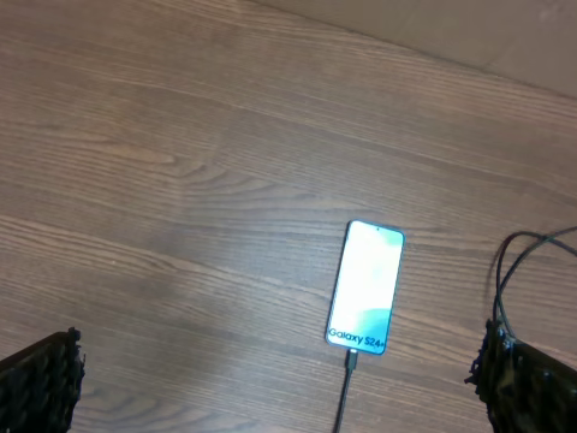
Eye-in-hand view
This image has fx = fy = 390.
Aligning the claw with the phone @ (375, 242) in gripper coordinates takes 14 cm to the right and 18 cm down.
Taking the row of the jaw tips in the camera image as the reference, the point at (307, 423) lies below it.
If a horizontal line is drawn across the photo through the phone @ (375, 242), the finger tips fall below it.
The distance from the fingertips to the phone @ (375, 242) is 43 cm.
